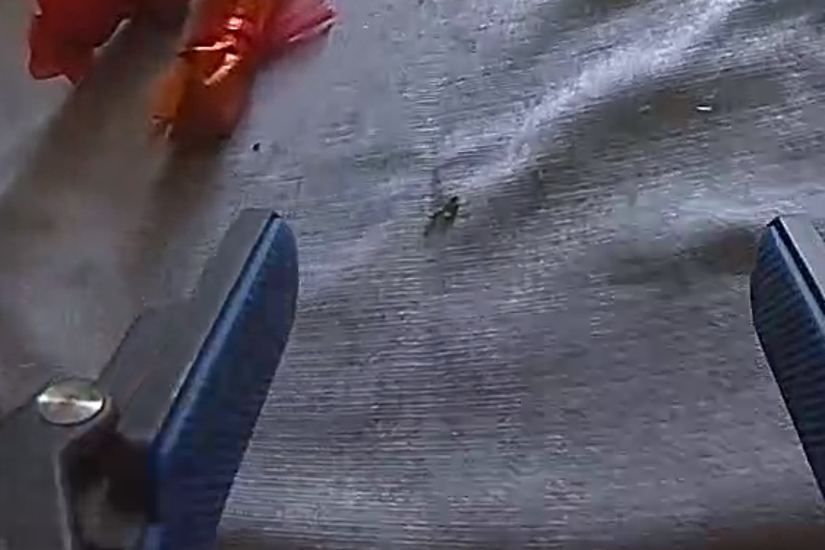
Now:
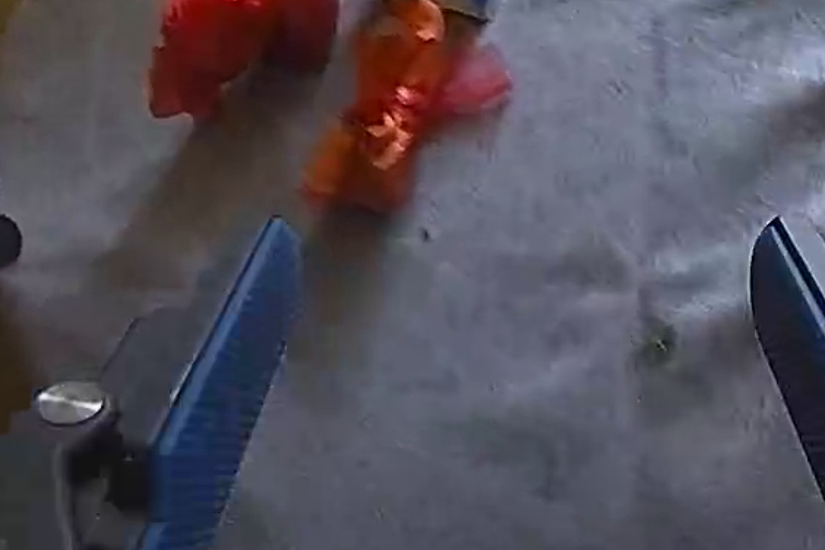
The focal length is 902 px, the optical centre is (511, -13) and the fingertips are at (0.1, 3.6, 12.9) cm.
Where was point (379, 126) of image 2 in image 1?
[207, 49]
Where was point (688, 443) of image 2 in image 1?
[471, 301]
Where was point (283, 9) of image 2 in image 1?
out of view
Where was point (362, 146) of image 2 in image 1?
[196, 72]
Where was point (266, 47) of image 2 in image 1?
[131, 10]
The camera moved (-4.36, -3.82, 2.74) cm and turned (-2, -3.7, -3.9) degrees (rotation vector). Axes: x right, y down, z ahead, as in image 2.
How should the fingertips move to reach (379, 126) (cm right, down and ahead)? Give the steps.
In image 1: (207, 49)
Lens distortion: small
Corrected for the turn = (207, 49) rotated by (2, 3.7, 3.9) degrees = (269, -2)
Shift in y = -2 − 126 = -128 px
Pixels from centre = -2 − (-13) = 11 px
Depth = (focal length × move down − pixels from centre × move ahead) / shift = (902 × (-3.82) − 11 × 2.74) / (-128) = (-3445.64 − 30.14) / (-128) = -3475.78 / (-128) = 27.2 cm
Right of the camera = (x − centre x) × depth / focal length = (379 − 511) × 27.2 / 902 = -4.0 cm
Down from the camera = (y − centre y) × depth / focal length = (126 − (-13)) × 27.2 / 902 = 4.2 cm
Offset = (right, down, depth) − fingertips = (-4.0, 4.2, 27.2) − (0.1, 3.6, 12.9) = (-4.1, 0.6, 14.3) cm
Between the fingers? no
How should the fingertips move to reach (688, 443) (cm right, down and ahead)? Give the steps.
In image 1: (471, 301)
Lens distortion: too large to triangulate
Depth by eye ≈ 19.3 cm
Right of the camera ≈ 4.2 cm
Down from the camera ≈ 10.9 cm
Offset = (right, down, depth) − fingertips = (4.2, 10.9, 19.3) − (0.1, 3.6, 12.9) = (4.1, 7.3, 6.4) cm
Between the fingers? no
